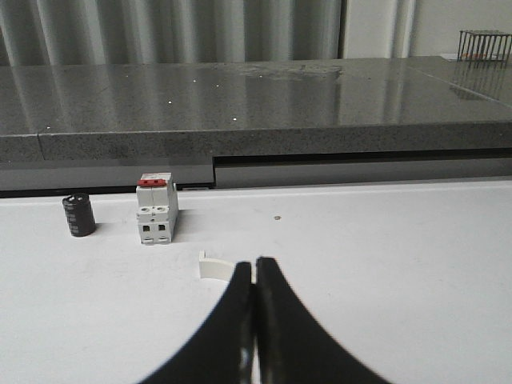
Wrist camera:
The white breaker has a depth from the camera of 45.8 cm.
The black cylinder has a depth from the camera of 47.3 cm.
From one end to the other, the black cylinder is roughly 5.3 cm.
